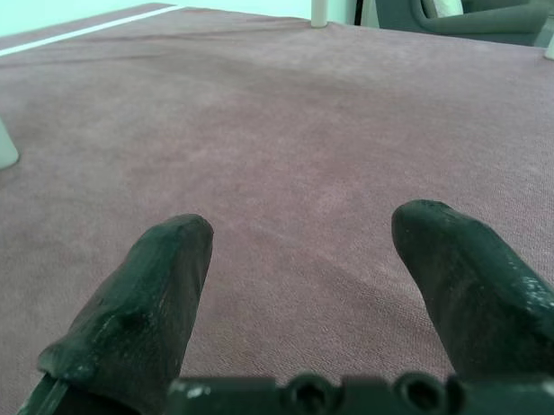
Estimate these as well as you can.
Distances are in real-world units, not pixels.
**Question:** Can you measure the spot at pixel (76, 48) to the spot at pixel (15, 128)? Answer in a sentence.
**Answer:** I'd say 0.30 m.

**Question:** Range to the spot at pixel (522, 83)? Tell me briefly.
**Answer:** 0.43 m from the camera.

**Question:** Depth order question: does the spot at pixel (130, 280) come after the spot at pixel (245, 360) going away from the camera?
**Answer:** no

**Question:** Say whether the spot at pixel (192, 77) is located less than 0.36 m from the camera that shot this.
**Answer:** no

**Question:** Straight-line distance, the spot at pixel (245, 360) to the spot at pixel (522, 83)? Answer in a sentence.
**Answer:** It's about 0.46 m.

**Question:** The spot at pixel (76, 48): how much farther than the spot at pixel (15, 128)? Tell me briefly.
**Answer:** 0.23 m more distance.

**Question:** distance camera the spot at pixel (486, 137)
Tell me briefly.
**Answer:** 0.32 m from the camera.

